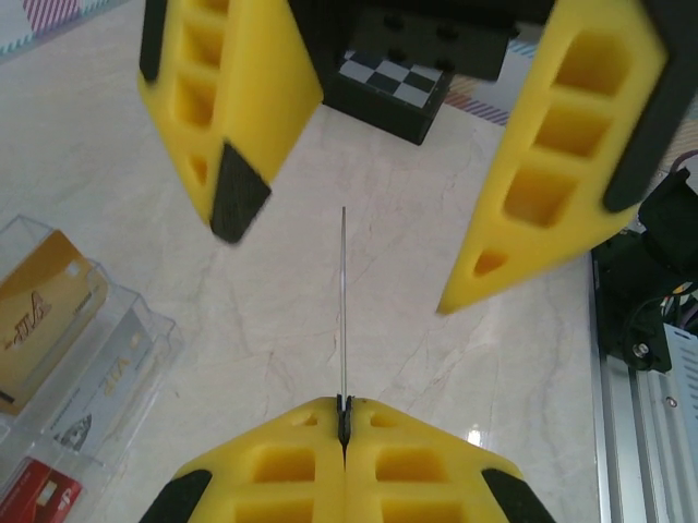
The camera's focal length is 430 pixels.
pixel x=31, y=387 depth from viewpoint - 24.6 centimetres
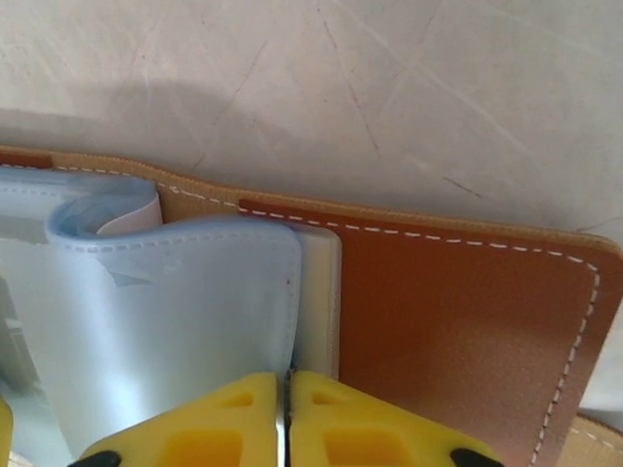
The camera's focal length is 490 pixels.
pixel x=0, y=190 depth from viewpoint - 8.7 centimetres
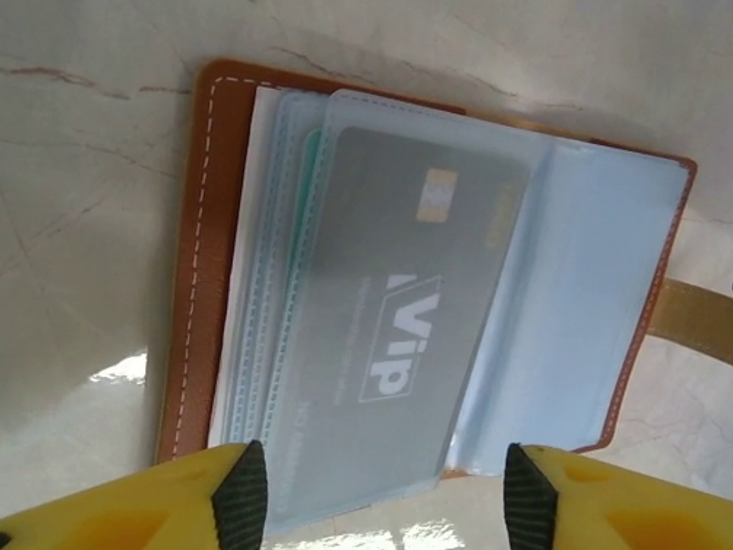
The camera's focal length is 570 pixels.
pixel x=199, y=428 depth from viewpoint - 11.4 centimetres
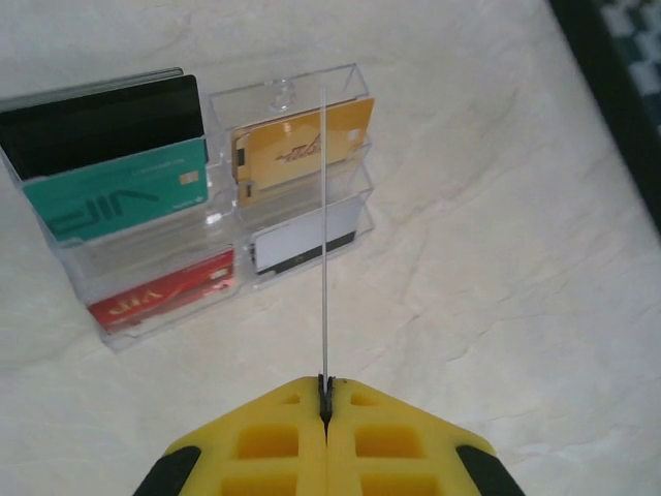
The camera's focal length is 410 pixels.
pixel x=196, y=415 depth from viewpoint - 26.6 centimetres
